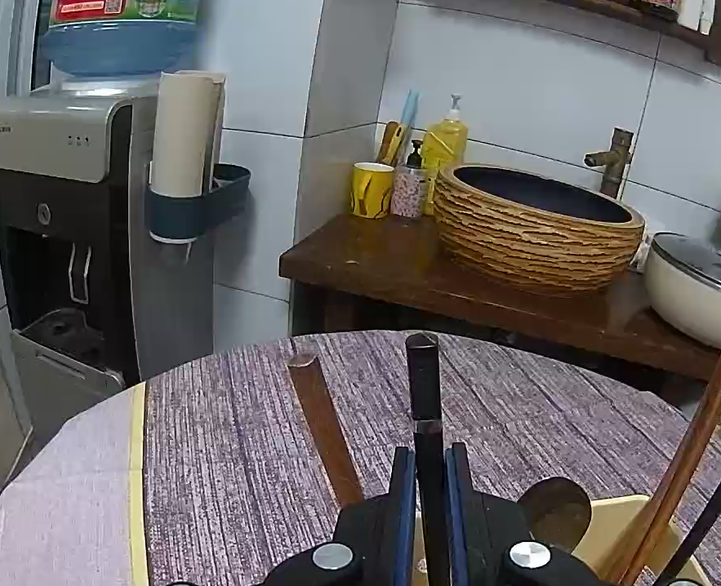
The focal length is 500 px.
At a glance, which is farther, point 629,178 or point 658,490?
point 629,178

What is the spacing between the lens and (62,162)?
59.0 centimetres

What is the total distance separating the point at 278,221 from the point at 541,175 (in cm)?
55.8

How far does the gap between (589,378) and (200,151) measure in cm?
58.1

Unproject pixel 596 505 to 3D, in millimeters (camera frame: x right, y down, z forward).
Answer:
(98, 90, 181)

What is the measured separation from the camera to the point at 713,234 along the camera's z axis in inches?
38.15

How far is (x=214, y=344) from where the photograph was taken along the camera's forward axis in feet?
3.315

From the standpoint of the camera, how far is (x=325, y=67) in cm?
78.0

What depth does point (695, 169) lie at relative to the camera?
935 mm

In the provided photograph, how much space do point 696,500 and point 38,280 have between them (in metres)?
0.996

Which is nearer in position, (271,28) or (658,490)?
(658,490)

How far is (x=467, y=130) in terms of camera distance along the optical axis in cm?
105.3

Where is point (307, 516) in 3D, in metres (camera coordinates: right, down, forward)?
(-0.043, 0.163, 0.343)

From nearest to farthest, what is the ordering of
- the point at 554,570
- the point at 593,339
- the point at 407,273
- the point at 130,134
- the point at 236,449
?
the point at 554,570, the point at 236,449, the point at 130,134, the point at 593,339, the point at 407,273

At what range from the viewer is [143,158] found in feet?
2.088

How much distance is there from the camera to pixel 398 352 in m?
0.561

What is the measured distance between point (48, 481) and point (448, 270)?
2.173 ft

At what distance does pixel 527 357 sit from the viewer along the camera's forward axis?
0.589m

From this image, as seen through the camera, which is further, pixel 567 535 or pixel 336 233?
pixel 336 233

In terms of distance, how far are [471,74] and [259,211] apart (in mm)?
567

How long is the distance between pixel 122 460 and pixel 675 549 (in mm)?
386

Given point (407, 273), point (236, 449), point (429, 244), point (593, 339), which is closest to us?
point (236, 449)

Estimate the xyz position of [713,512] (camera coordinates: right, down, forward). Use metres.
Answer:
(0.133, 0.083, 0.143)
